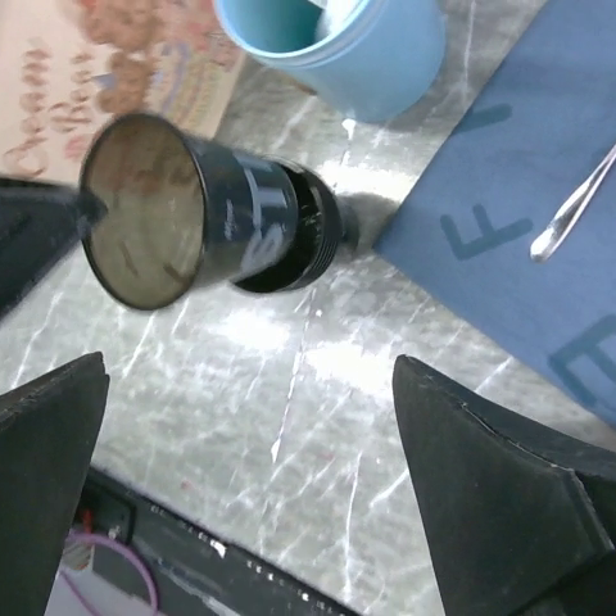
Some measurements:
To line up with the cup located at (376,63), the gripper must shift right.
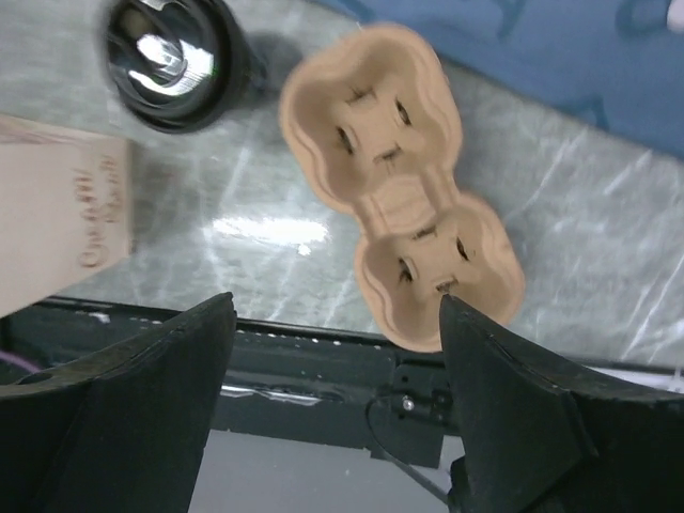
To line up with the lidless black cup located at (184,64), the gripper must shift left.
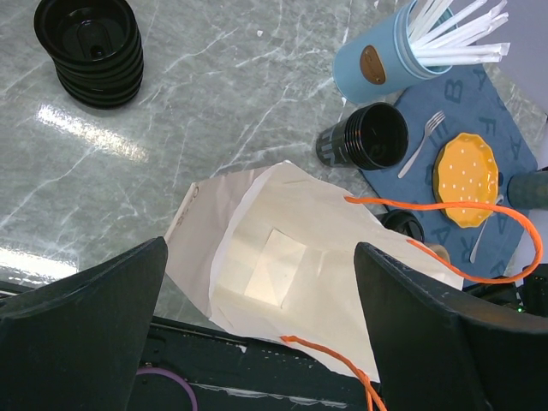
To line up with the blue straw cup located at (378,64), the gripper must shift right.
